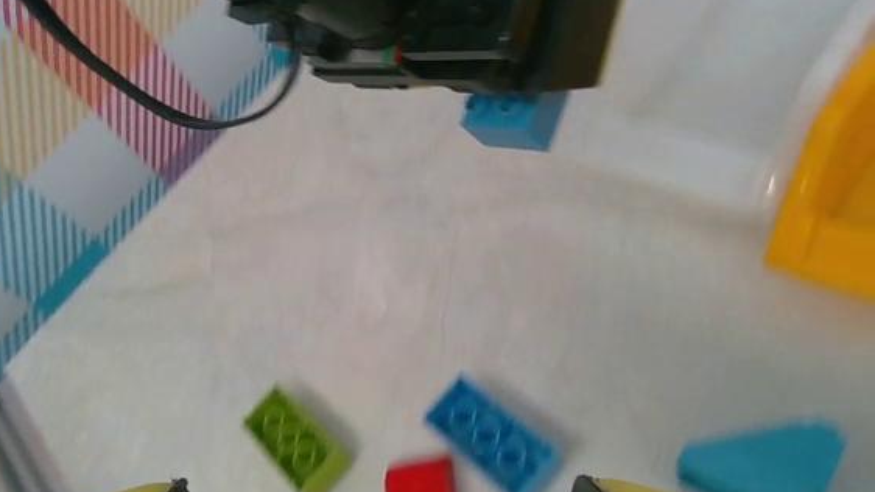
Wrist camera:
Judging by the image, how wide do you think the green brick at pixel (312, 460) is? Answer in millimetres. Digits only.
31
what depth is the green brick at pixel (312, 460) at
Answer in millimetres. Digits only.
330
